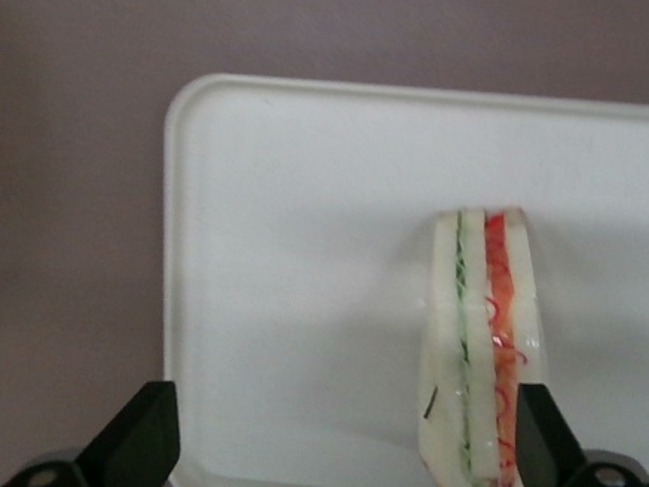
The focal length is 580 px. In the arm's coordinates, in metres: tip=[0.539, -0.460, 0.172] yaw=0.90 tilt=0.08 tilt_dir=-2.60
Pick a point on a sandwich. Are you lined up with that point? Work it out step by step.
Sandwich: pixel (480, 349)
Where the gripper would land: (393, 257)
Gap right in the image ≈ 0.045 m
Gap up in the image ≈ -0.029 m
Image right, in the arm's axes = (cos(yaw), sin(yaw)) = (cos(0.90), sin(0.90)) = (0.622, 0.783)
Image up, in the arm's axes = (-sin(yaw), cos(yaw)) = (-0.783, 0.622)
Move = gap right * image right + gap up * image up = 0.045 * (0.622, 0.783) + (-0.029) * (-0.783, 0.622) = (0.051, 0.017) m
Target = tip + move = (0.539, -0.460) + (0.051, 0.017) = (0.590, -0.443) m
Length of the move = sqrt(0.051^2 + 0.017^2) = 0.054 m
Lined up (within 0.02 m)? 0.054 >= 0.02, so no
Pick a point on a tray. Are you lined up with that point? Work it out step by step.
Tray: pixel (288, 216)
Where the gripper would land: (393, 257)
Gap right in the image ≈ -0.059 m
Gap up in the image ≈ 0.025 m
Image right, in the arm's axes = (cos(yaw), sin(yaw)) = (cos(0.90), sin(0.90)) = (0.622, 0.783)
Image up, in the arm's axes = (-sin(yaw), cos(yaw)) = (-0.783, 0.622)
Move = gap right * image right + gap up * image up = -0.059 * (0.622, 0.783) + 0.025 * (-0.783, 0.622) = (-0.056, -0.031) m
Target = tip + move = (0.539, -0.460) + (-0.056, -0.031) = (0.483, -0.491) m
Length of the move = sqrt((-0.056)^2 + (-0.031)^2) = 0.064 m
Lined up (within 0.02 m)? 0.064 >= 0.02, so no
